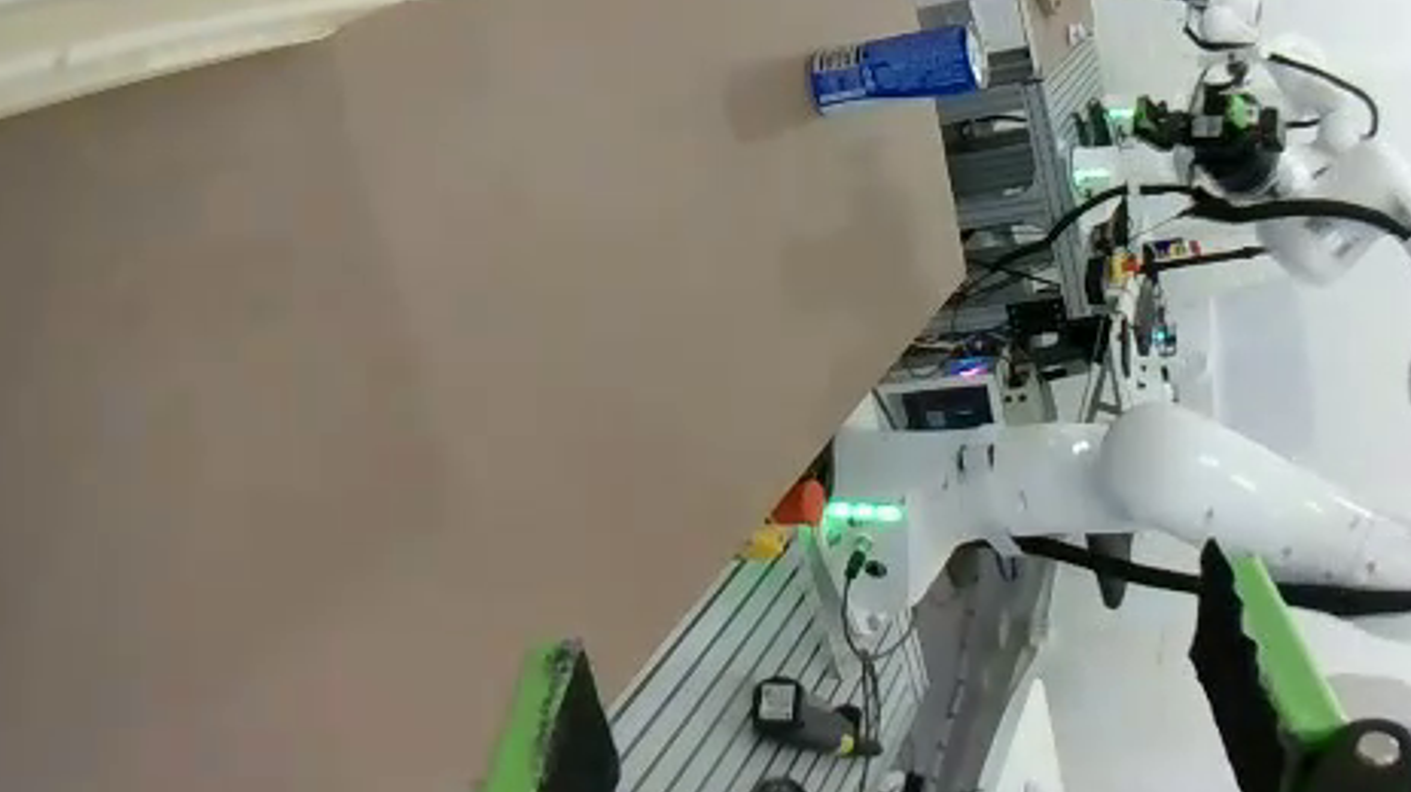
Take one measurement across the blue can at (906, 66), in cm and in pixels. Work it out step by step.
Real span ≈ 13.4 cm
Edge pixels: (813, 79), (985, 56)
Apparent span = √((985 − 813)² + (79 − 56)²) = 174 px
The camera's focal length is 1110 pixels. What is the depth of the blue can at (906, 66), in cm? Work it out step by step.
Depth = focal length × real span ÷ apparent span = 1110 × 13.4 ÷ 174 = 85.5 cm
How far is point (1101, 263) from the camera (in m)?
2.92
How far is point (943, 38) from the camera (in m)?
0.82
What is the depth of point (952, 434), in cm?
106.1
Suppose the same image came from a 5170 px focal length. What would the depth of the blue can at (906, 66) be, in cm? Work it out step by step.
Depth = focal length × real span ÷ apparent span = 5170 × 13.4 ÷ 174 = 398.1 cm
